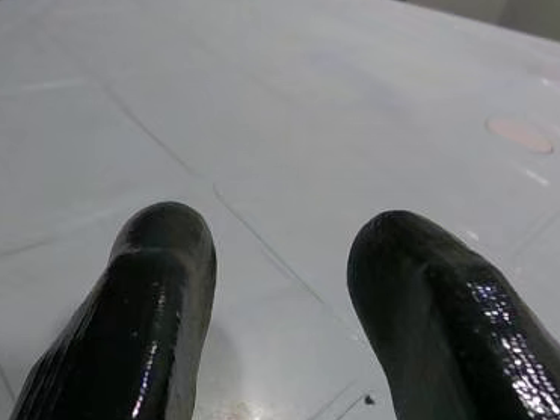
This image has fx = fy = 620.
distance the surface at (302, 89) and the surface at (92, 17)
168 millimeters.
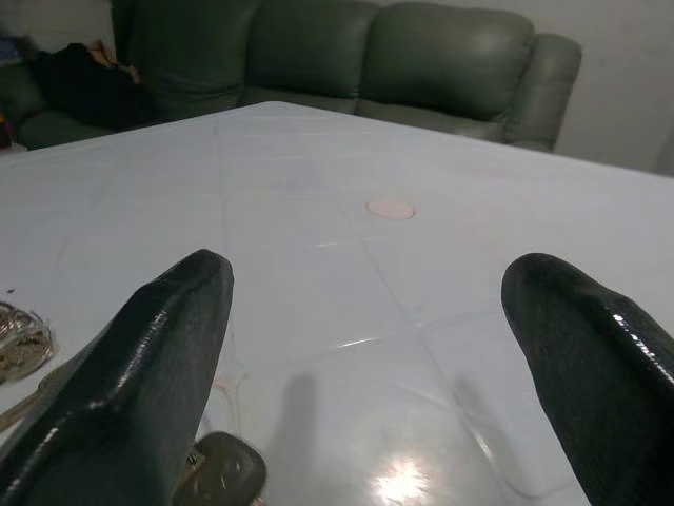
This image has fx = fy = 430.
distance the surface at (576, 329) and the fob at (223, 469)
138 millimeters.
